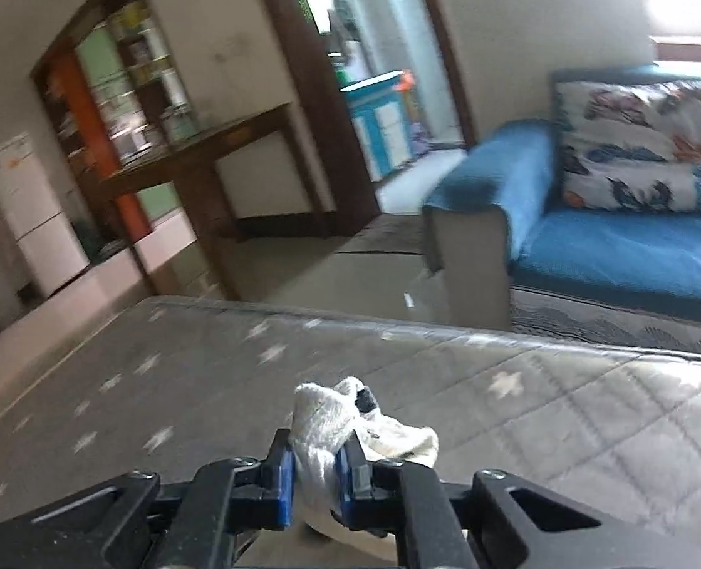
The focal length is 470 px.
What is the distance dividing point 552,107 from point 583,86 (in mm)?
173

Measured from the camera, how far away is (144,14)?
8.127 ft

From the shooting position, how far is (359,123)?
108.61 inches

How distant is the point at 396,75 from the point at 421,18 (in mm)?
927

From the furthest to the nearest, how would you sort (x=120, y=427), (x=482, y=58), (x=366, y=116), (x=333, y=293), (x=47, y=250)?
(x=47, y=250) → (x=366, y=116) → (x=333, y=293) → (x=482, y=58) → (x=120, y=427)

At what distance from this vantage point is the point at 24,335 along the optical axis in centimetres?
306.6

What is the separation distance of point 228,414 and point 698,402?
354 mm

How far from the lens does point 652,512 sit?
18.6 centimetres

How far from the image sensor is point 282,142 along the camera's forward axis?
2.322 meters

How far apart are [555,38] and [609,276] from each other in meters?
1.000

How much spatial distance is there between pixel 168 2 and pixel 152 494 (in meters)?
2.945

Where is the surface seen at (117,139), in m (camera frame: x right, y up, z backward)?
(-2.255, 1.494, -4.034)

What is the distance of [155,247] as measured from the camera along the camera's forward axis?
3403mm

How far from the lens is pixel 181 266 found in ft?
9.489

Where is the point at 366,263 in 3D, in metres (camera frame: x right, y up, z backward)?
(0.074, 0.097, -2.109)

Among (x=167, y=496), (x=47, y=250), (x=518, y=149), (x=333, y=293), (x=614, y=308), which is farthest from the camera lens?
(x=47, y=250)

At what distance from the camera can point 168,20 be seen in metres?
2.313

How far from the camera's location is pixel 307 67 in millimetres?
2133

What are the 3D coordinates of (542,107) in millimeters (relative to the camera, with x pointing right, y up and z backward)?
(708, 661, -1525)

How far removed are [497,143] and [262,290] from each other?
1.331 metres

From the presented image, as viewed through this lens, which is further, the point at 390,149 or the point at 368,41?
the point at 368,41

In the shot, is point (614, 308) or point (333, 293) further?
point (333, 293)

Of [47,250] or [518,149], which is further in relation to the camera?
[47,250]
